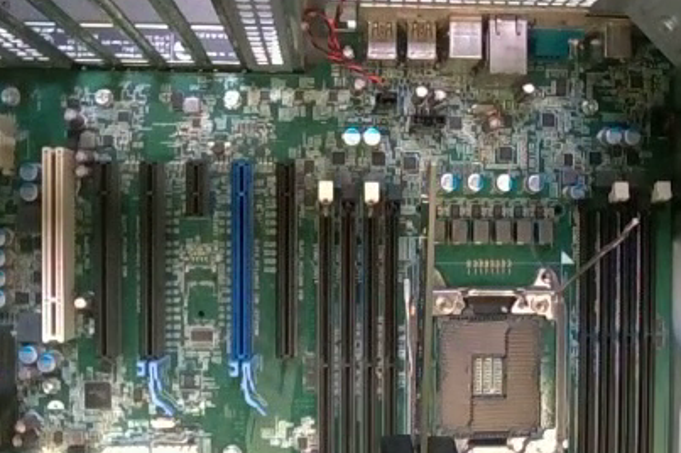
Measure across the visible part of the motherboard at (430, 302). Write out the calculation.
Actual size ≈ 30.7 cm
Opposite edges: (12, 334), (667, 285)
Apparent size = √((667 - 12)² + (334 - 285)²) = 657 px
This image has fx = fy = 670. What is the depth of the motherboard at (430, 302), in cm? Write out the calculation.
Distance = focal length · actual size / apparent size = 670 · 30.7 / 657 = 31.3 cm
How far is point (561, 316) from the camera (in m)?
0.32
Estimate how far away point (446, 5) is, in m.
0.28
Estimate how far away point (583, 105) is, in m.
0.32
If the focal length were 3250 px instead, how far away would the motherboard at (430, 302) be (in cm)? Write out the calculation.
Distance = focal length · actual size / apparent size = 3250 · 30.7 / 657 = 151.9 cm
